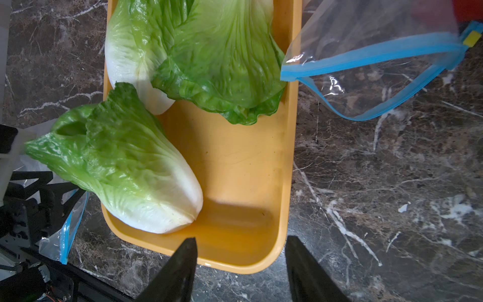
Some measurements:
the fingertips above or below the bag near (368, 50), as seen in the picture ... Below
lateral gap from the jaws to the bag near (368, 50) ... Right by 8.6 centimeters
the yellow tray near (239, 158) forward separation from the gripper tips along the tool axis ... 15.1 centimeters
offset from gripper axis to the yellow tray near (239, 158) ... Left by 0.4 centimeters, down by 3.2 centimeters
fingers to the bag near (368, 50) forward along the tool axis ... 7.0 centimeters
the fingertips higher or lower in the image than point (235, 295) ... Higher
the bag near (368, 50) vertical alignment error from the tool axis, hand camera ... Up by 9.3 centimeters
